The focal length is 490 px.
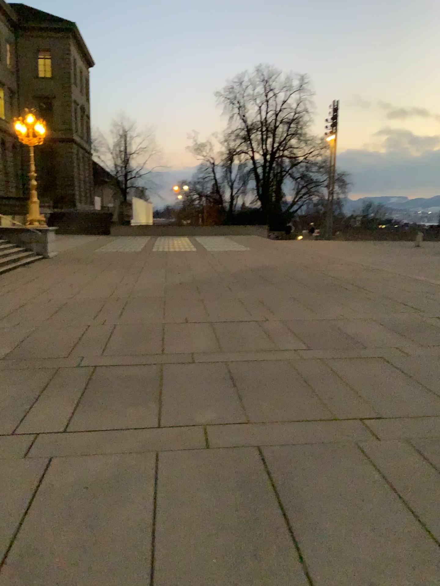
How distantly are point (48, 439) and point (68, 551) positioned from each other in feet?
4.47

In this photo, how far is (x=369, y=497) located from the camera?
2.95 meters

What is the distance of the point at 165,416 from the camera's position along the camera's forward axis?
13.6 feet

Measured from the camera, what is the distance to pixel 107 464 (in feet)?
10.9

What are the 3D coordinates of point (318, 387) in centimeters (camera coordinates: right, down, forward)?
(99, 99, 483)

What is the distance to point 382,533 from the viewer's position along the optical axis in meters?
2.61

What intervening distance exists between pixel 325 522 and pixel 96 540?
1.24 meters

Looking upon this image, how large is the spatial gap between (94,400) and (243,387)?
4.73ft

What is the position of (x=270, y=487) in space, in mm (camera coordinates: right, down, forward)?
(323, 1264, 3062)

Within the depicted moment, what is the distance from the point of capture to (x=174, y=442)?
3.68 metres

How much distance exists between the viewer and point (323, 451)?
3.51 meters

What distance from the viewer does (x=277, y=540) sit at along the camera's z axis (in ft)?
8.35

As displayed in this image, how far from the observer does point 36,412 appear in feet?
13.8

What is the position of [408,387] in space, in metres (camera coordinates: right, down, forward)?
(1.86, 0.99, 4.79)

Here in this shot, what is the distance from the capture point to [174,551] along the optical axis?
2441 millimetres
